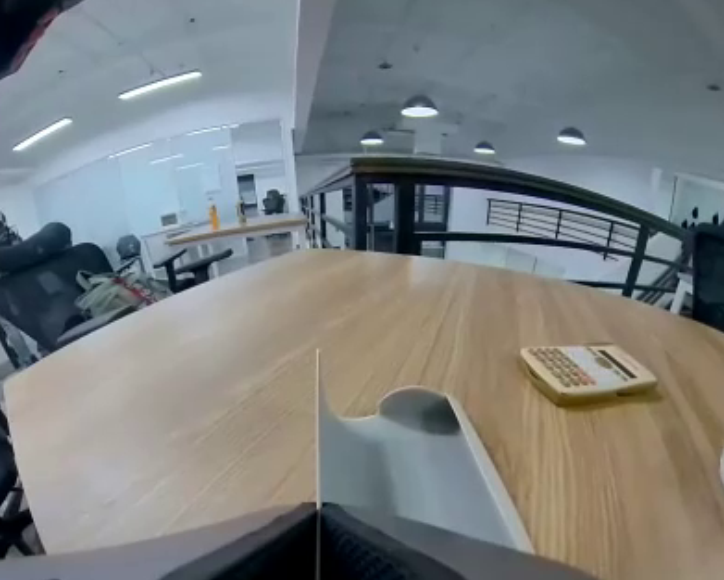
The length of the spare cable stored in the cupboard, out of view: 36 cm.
The spot at (415, 473): less than 80 mm from camera? (yes/no)
no
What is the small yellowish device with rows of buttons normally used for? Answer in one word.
calculating
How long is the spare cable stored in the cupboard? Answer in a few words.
36 cm
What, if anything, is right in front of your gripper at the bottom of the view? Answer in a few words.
a pale grey, curved-edged holder
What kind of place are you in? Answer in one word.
office
